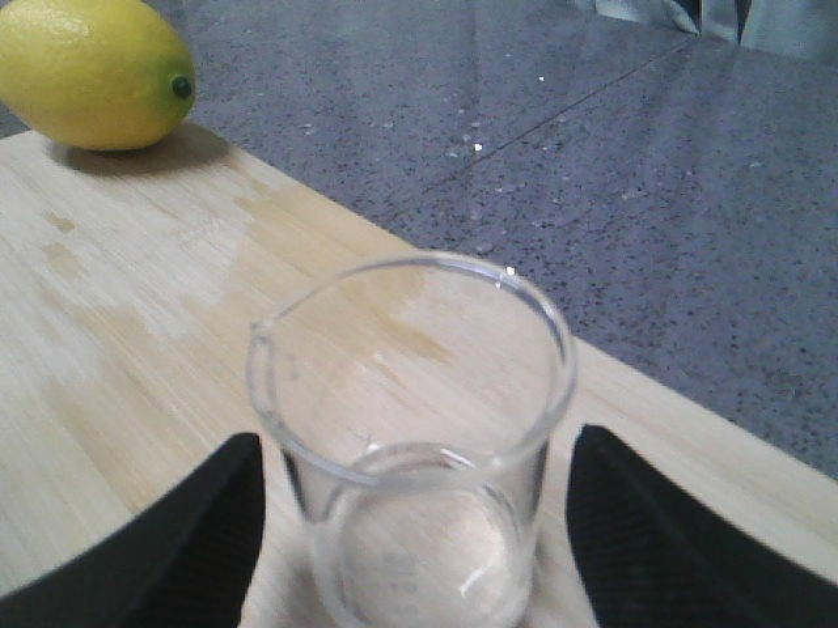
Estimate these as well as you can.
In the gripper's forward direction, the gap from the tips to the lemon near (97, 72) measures 14.7 centimetres.
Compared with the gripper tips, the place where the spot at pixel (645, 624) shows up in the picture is lower.
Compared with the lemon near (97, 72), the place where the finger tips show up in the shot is lower.
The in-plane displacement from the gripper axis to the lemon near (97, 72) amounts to 11.5 centimetres to the left and 6.6 centimetres up.
